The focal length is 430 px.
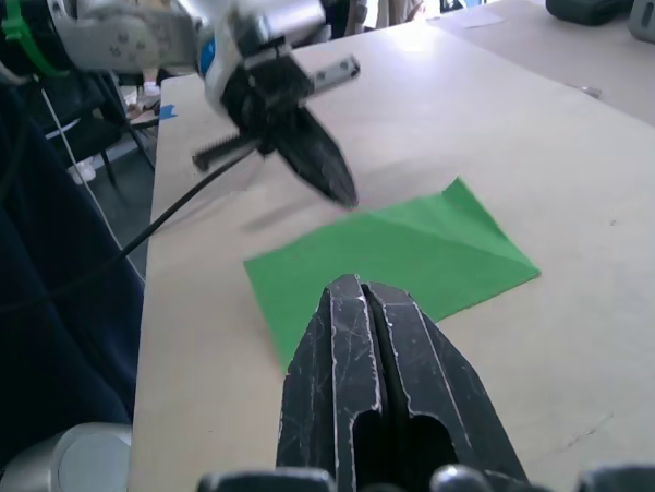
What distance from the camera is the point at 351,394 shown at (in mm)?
60

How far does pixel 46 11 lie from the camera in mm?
271

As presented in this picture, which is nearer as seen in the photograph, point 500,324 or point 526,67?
point 500,324

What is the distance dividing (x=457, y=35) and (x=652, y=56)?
23.4 centimetres

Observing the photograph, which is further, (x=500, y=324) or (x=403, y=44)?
(x=403, y=44)

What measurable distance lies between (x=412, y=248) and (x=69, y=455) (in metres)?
0.27

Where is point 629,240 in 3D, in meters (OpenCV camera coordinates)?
(0.175, -0.003, 0.241)

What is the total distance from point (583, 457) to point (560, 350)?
0.160 feet

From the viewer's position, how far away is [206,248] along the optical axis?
30.7cm

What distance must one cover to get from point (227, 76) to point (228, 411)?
18.9 centimetres

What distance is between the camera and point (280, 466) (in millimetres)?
56

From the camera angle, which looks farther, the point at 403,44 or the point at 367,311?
the point at 403,44

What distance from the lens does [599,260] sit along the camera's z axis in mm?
233

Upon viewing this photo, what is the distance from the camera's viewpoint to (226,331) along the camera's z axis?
0.808 ft

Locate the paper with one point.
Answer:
[388,261]

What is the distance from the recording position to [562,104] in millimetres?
382

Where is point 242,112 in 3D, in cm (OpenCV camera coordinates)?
(-5.3, -8.3, 26.5)

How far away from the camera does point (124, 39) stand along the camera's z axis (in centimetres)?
27.9
